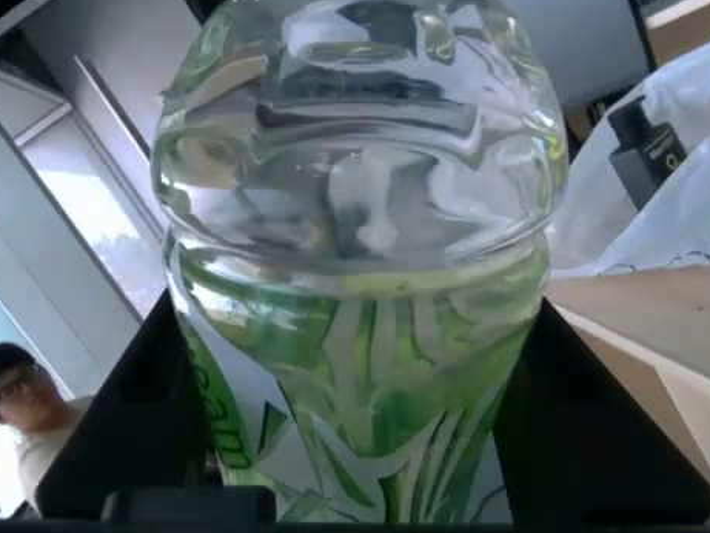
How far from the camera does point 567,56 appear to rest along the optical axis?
1033mm

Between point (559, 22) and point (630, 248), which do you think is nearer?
point (630, 248)

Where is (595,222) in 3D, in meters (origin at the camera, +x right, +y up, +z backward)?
(0.280, 0.051, -0.624)

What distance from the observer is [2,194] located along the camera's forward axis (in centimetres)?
211.3

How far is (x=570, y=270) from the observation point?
576 millimetres

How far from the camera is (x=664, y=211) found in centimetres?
48.2

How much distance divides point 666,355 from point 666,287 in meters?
0.097

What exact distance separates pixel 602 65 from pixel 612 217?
1.584ft

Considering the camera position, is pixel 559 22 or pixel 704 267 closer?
pixel 704 267

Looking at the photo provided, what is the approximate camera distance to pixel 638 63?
0.891 metres

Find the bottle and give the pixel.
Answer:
[355, 301]

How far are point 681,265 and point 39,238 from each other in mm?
2384

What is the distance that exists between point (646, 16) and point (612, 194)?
0.391 m

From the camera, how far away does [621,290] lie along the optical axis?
531mm

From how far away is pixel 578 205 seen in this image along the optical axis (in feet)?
2.062

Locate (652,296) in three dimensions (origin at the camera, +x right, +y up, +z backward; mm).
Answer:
(272, -28, -493)

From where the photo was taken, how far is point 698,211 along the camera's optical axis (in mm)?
468
